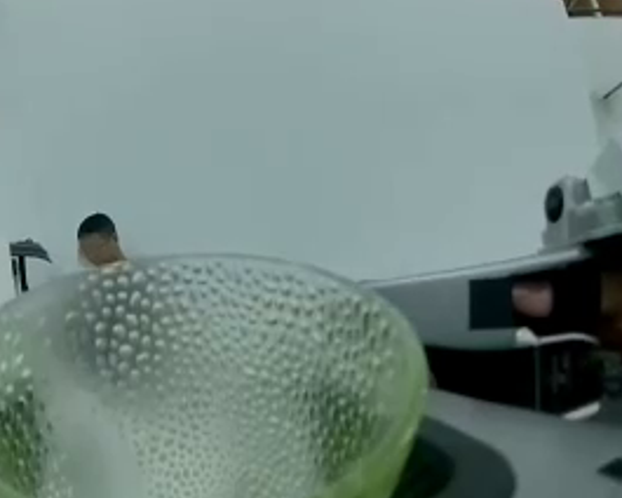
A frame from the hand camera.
Operator: What's the camera depth reading for pixel (275, 5)? I need it in m. A rough figure will do. Digits only.
Robot: 1.5
Operator: How much extra distance from the camera does pixel (17, 156) have compared with pixel (360, 85)? I need it in m. A rough figure will do. Digits only.
Robot: 0.3
Operator: Along the viewing direction, how far away is pixel (130, 43)? I need it in m. A rough figure will do. Digits only.
Robot: 1.6
Operator: i need the depth for pixel (62, 116)
I need it in m. A rough figure will do. Digits only.
Robot: 1.7
Operator: distance pixel (130, 43) and pixel (191, 247)
I need it in m. A rough figure will do. Digits only.
Robot: 1.2
Operator: Give me the range from the camera to pixel (191, 247). I need it in m. A rough figure will do. Digits only.
Robot: 1.5
